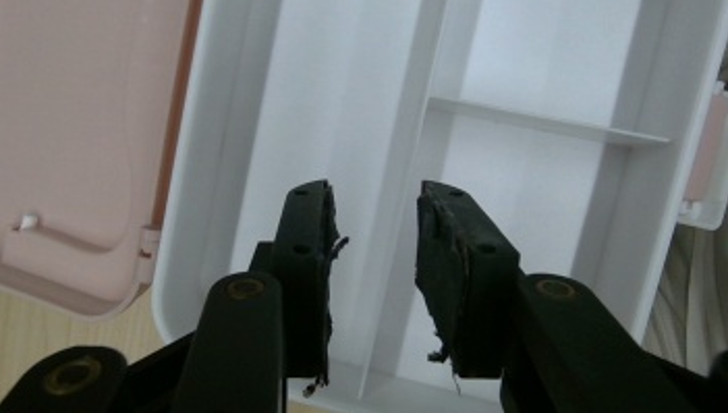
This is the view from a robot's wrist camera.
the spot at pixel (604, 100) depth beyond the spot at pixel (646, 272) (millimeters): 22
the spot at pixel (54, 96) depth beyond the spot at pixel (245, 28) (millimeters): 29
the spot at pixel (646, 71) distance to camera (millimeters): 158
